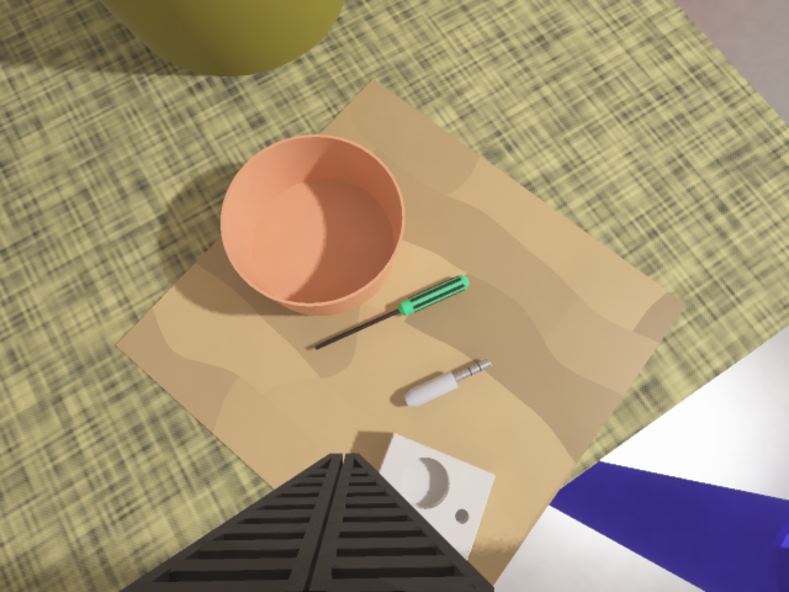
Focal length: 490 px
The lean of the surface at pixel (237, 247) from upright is 5°.
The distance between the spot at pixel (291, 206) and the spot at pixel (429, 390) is 0.179 m.
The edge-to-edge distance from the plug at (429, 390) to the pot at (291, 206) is 0.073 m.
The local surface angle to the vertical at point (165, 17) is 9°.
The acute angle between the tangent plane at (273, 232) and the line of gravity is 90°.
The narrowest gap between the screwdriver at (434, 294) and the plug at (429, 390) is 0.050 m.
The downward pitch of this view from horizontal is 76°.
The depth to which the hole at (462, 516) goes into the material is 0.010 m.
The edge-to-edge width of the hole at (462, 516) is 0.009 m.
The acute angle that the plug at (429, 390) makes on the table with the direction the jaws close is 24°.
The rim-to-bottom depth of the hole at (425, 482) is 0.011 m.
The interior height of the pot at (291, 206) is 0.053 m.
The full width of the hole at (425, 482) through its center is 0.032 m.
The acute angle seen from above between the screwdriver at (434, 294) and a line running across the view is 25°.
